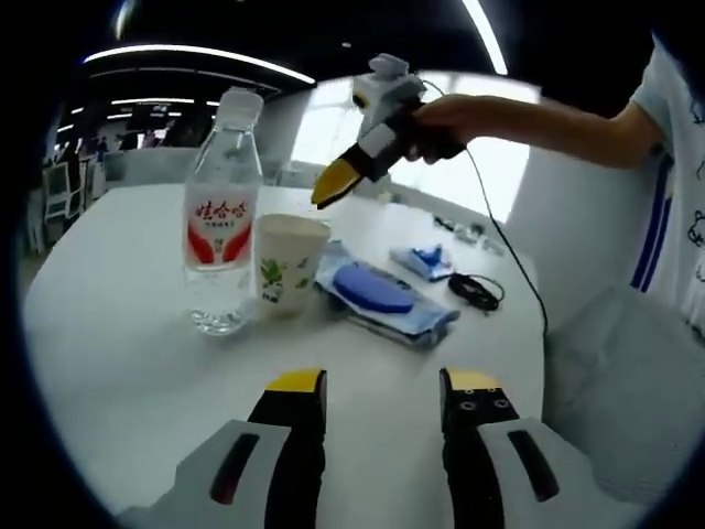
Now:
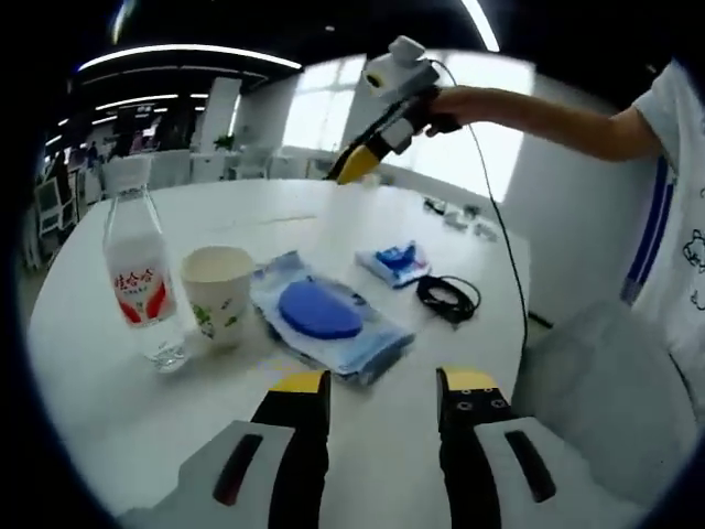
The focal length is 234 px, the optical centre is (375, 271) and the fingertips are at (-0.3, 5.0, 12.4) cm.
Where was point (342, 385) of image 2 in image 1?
[405, 347]
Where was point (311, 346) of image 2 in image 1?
[374, 315]
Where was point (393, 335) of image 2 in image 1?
[442, 312]
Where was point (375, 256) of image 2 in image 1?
[411, 252]
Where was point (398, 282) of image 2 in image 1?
[432, 276]
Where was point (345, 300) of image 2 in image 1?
[392, 284]
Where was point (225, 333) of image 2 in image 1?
[293, 295]
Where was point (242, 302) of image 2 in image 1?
[315, 265]
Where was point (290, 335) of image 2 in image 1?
[353, 305]
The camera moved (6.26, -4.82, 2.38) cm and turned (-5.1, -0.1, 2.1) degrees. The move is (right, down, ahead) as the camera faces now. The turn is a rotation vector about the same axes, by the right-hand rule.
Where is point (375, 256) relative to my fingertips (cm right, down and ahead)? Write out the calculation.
In image 1: (411, 252)
Lens distortion: small
Without the rotation = (411, 252) rotated by (5.1, 0.1, -2.1) degrees = (411, 229)
Shift in x = 411 - 375 = 36 px
Pixels from centre = 411 - 375 = 36 px
Depth = (focal length · move right - pixels from centre · move ahead) / shift = (234 · 6.26 - 36 · 2.38) / 36 = (1464.84 - 85.68) / 36 = 1379.16 / 36 = 38.3 cm
Right of the camera = (x - centre x) · depth / focal length = (375 - 375) · 38.3 / 234 = 0.0 cm
Down from the camera = (y - centre y) · depth / focal length = (256 - 271) · 38.3 / 234 = -2.5 cm
From the fingertips = (right, down, depth) - fingertips = (0.0, -2.5, 38.3) - (-0.3, 5.0, 12.4) = (0.3, -7.5, 25.9) cm
Between the fingers? no
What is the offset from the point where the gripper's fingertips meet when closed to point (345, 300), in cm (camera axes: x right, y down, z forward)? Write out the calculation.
In image 1: (392, 284)
Lens distortion: small
Without the rotation = (392, 284) rotated by (5.1, 0.1, -2.1) degrees = (392, 263)
Shift in x = 392 - 345 = 47 px
Pixels from centre = 392 - 375 = 17 px
Depth = (focal length · move right - pixels from centre · move ahead) / shift = (234 · 6.26 - 17 · 2.38) / 47 = (1464.84 - 40.46) / 47 = 1424.38 / 47 = 30.3 cm
Right of the camera = (x - centre x) · depth / focal length = (345 - 375) · 30.3 / 234 = -3.9 cm
Down from the camera = (y - centre y) · depth / focal length = (300 - 271) · 30.3 / 234 = 3.8 cm
From the fingertips = (right, down, depth) - fingertips = (-3.9, 3.8, 30.3) - (-0.3, 5.0, 12.4) = (-3.6, -1.2, 17.9) cm
Between the fingers? no
